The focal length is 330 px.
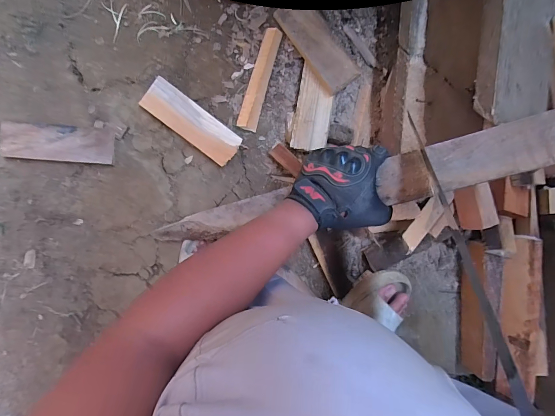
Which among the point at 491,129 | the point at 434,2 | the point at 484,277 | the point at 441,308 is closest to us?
the point at 491,129

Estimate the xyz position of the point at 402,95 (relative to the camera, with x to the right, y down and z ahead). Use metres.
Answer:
(0.196, -0.177, 0.513)

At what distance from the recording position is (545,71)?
422mm

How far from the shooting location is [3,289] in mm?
568

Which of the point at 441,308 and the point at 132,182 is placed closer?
the point at 132,182

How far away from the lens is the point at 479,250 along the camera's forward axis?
57.8 centimetres

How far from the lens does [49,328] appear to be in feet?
1.882

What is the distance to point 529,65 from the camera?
1.339ft

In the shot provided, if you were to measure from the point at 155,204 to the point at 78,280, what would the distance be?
0.187 metres

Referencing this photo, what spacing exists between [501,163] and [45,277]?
28.25 inches

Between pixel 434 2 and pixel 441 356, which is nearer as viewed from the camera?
pixel 434 2

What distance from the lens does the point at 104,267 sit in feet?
1.899

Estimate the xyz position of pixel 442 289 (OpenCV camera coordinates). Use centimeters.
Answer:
(32.4, 16.1, 64.2)

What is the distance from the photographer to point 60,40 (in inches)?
21.78

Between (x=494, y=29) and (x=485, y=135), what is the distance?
129 millimetres

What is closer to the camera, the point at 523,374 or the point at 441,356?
the point at 523,374

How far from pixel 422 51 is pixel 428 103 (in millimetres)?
87

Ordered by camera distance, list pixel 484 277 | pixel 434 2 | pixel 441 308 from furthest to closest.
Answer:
pixel 441 308 > pixel 484 277 > pixel 434 2

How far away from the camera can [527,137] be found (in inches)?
14.69

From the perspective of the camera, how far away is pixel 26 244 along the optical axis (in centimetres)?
55.5

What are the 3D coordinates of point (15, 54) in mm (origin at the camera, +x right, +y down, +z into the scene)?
(-444, -261, 555)

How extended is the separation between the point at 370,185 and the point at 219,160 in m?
0.273

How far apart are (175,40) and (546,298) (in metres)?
0.797
